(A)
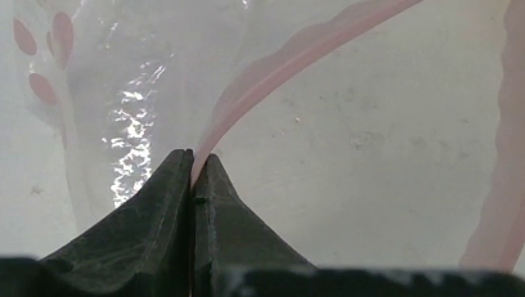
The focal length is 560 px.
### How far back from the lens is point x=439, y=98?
Approx. 38.2 cm.

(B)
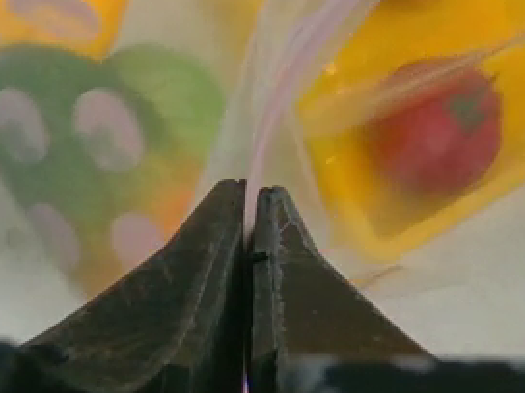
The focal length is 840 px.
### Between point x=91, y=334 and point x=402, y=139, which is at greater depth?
Point x=402, y=139.

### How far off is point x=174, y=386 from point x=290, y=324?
Approx. 2.3 cm.

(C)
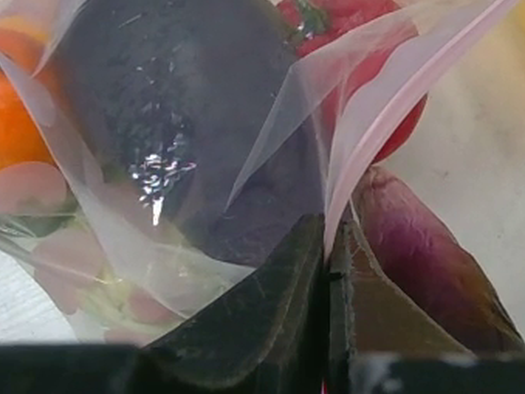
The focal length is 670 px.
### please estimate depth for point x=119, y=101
Approx. 20.0 cm.

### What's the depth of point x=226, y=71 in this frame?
Approx. 18.9 cm.

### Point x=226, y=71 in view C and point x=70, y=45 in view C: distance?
Approx. 5.3 cm.

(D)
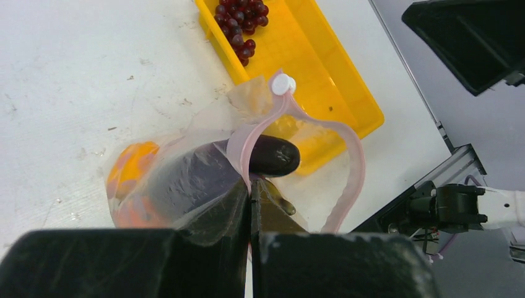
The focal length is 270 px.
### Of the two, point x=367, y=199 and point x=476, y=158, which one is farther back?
Point x=476, y=158.

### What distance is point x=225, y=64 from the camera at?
Approx. 50.6 cm.

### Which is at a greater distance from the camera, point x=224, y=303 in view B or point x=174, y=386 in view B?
Point x=224, y=303 in view B.

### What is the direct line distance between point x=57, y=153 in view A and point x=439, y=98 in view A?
Approx. 27.2 cm.

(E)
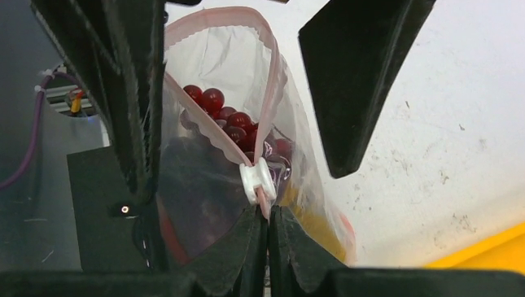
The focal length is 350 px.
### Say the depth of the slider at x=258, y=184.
Approx. 12.7 cm.

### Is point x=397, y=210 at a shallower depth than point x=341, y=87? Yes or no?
No.

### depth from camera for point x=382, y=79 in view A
Approx. 38.8 cm.

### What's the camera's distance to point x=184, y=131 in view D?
Approx. 45.3 cm.

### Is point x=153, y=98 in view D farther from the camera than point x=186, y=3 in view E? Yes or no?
Yes.

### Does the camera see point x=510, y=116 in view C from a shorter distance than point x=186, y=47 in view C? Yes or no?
No.

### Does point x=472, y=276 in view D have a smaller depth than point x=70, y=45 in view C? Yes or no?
No.

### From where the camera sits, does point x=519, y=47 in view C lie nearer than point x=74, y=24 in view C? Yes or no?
No.

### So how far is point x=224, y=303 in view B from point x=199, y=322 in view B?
Approx. 1.3 cm.

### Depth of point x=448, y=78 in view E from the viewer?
Approx. 57.1 cm.

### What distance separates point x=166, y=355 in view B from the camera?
Approx. 7.6 cm.

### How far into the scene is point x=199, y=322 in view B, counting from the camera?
Approx. 8.7 cm.

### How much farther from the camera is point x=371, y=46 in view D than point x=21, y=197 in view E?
26.3 cm.

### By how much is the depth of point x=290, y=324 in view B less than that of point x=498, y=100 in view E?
48.1 cm.

